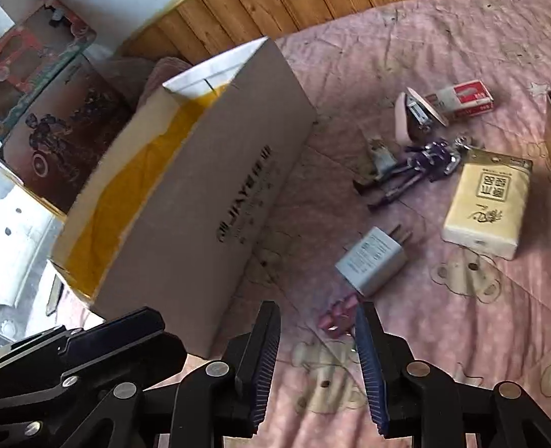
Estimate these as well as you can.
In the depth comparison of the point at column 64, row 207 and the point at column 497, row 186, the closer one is the point at column 497, row 186.
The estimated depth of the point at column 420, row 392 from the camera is 6.5 centimeters.
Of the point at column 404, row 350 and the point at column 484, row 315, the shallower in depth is the point at column 404, row 350.
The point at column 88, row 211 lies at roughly 36.1 centimeters from the camera.
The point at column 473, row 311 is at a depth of 16.1 centimeters.
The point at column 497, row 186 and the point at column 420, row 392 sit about 16.9 centimeters from each other.
